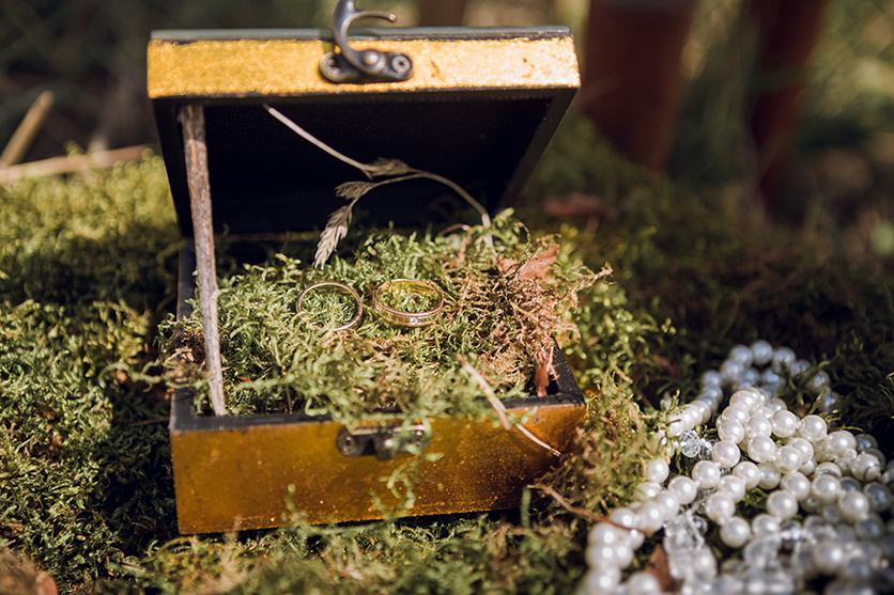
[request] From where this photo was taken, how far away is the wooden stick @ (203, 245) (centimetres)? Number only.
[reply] 20.0
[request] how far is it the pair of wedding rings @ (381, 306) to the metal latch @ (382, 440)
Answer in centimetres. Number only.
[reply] 4.2
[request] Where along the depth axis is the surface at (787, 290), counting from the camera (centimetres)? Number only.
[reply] 28.2
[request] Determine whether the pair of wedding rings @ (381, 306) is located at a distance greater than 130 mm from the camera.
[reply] Yep
